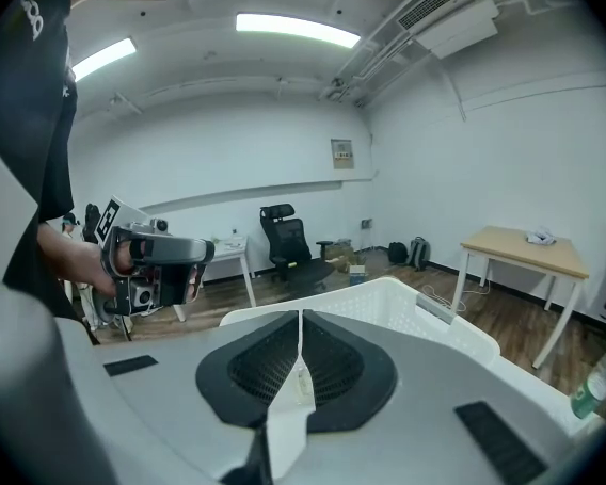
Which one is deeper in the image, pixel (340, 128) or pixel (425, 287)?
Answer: pixel (340, 128)
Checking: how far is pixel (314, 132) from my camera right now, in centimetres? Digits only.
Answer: 239
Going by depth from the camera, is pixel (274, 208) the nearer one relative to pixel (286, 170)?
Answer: yes
